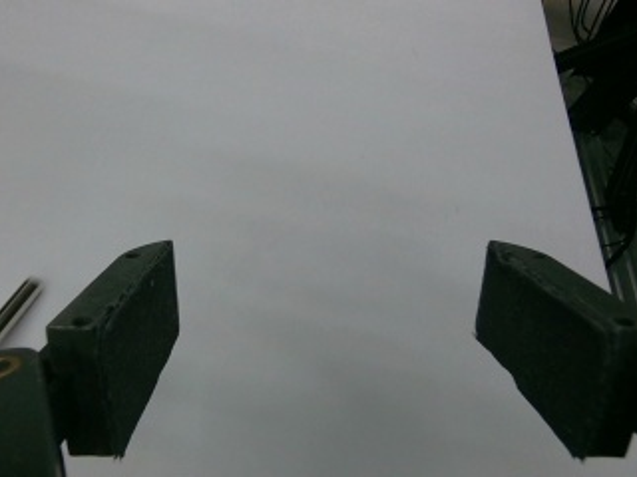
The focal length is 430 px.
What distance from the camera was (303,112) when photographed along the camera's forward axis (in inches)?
7.77

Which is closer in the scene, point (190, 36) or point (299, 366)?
point (299, 366)

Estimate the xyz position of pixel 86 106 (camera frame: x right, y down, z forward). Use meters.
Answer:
(-0.098, -0.056, 0.177)

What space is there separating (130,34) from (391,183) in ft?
0.49

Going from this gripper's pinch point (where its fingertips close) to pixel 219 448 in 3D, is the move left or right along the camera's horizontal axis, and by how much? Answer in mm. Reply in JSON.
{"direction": "left", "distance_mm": 29}

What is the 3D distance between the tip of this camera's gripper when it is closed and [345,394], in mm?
45

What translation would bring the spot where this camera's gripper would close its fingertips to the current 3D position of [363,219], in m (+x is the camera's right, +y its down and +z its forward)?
(0.015, -0.014, 0.057)

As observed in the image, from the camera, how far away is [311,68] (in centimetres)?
21.6

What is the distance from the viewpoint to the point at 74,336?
0.06m

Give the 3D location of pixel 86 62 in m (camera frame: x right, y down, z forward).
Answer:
(-0.107, -0.081, 0.191)

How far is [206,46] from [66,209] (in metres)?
0.11

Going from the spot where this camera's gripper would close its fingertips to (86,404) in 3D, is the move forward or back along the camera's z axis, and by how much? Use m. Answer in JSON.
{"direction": "back", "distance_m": 0.050}

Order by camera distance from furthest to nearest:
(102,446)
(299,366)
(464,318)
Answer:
1. (464,318)
2. (299,366)
3. (102,446)

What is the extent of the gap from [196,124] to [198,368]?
105 mm

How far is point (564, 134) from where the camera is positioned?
0.22 metres

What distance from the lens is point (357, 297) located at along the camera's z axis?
0.493 feet

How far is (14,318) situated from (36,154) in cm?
6.8

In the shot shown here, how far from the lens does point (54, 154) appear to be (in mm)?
160

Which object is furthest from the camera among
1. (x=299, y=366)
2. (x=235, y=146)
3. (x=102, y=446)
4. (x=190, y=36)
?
(x=190, y=36)

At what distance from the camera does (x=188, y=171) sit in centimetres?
16.7

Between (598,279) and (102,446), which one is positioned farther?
(598,279)

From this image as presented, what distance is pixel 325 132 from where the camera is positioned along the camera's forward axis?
0.19m

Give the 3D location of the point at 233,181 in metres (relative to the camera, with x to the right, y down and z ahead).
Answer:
(-0.033, -0.022, 0.169)

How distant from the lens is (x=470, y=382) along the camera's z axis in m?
0.14

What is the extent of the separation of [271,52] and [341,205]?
3.90 inches

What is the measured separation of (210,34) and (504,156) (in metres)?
0.16
